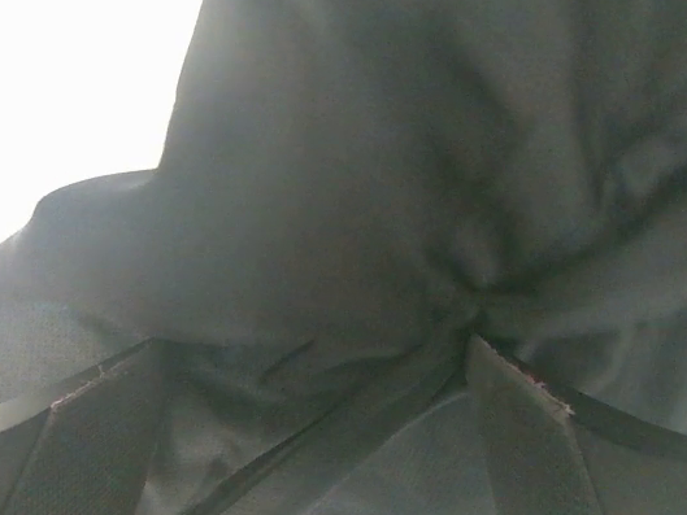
**Guess how far pixel (520, 236) is from the lens. Answer in centimetres.**
about 13.0 centimeters

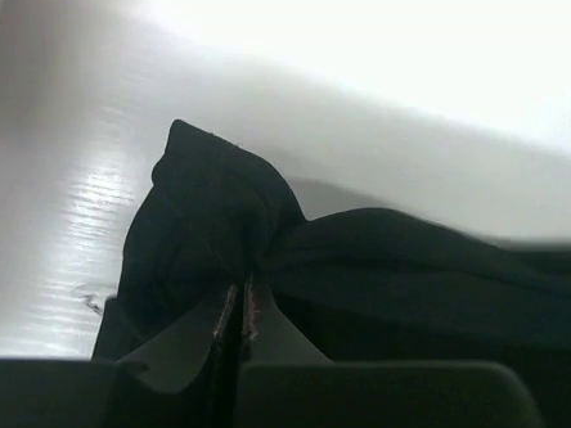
**Guess how far pixel (243, 188) is from the lens. Answer in centimetres.**
about 17.0 centimeters

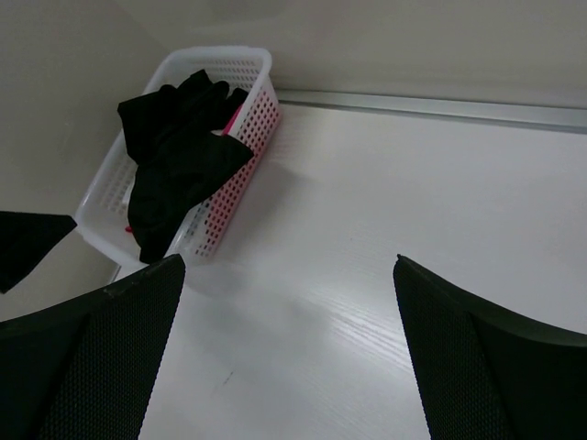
**Guess how far pixel (163, 27) is from the lens. Answer in centimetres.**
about 59.5 centimeters

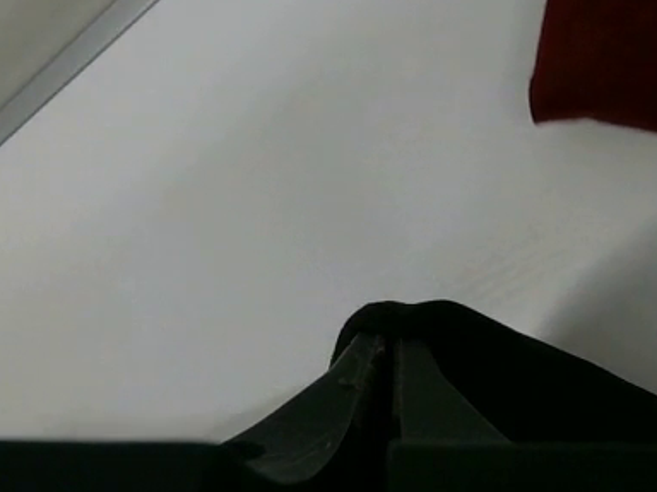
**Guess how far pixel (221, 231) is from the lens. Answer in centimetres.**
about 38.1 centimeters

